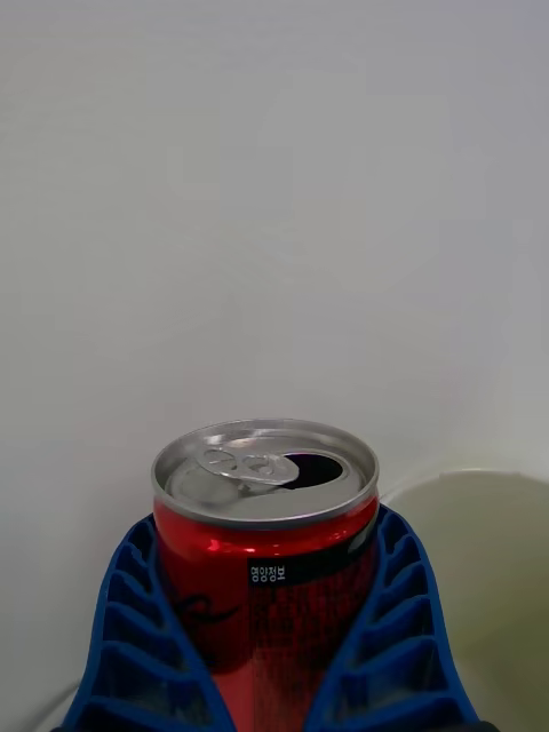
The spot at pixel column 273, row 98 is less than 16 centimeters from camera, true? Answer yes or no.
No
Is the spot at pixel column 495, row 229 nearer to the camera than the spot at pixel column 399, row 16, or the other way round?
spot at pixel column 399, row 16
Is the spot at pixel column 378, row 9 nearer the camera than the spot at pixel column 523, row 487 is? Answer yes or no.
Yes
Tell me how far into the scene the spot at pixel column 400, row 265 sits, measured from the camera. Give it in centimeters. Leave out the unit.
25.9
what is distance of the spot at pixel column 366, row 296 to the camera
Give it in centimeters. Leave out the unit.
25.1
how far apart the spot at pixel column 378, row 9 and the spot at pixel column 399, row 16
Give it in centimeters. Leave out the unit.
1.4
